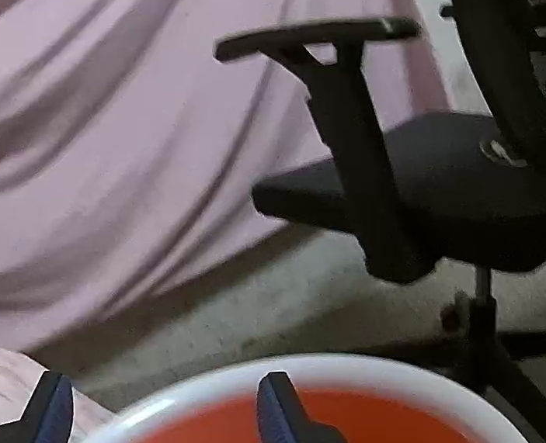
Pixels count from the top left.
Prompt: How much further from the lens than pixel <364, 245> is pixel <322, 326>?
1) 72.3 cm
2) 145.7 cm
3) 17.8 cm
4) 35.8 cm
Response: 1)

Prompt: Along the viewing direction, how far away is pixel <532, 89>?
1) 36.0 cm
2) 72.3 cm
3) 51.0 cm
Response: 1)

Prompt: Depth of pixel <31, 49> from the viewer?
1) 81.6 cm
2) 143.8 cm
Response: 1)

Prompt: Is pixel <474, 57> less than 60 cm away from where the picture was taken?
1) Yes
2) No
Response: 1)

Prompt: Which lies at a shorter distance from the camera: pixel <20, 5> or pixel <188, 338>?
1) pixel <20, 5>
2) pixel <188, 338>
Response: 1)

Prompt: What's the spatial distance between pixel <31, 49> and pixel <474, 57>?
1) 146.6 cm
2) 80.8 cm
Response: 2)

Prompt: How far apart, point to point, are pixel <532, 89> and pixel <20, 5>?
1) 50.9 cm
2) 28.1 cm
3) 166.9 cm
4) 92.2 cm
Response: 4)

